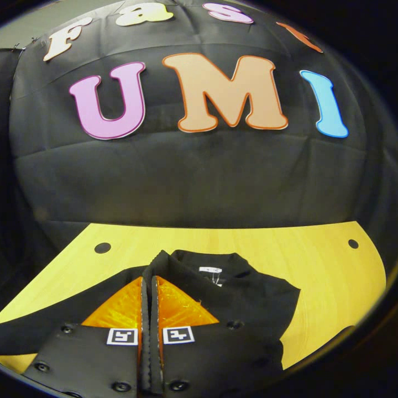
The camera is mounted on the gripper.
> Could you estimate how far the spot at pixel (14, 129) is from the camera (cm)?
Somewhere near 44.7 centimetres.
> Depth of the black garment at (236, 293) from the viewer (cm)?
Its depth is about 32.1 centimetres.
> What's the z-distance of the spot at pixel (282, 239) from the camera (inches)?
Approximately 20.4 inches.
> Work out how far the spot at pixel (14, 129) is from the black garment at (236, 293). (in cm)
Somewhere around 108.1 centimetres.
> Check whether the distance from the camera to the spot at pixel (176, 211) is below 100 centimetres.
Yes
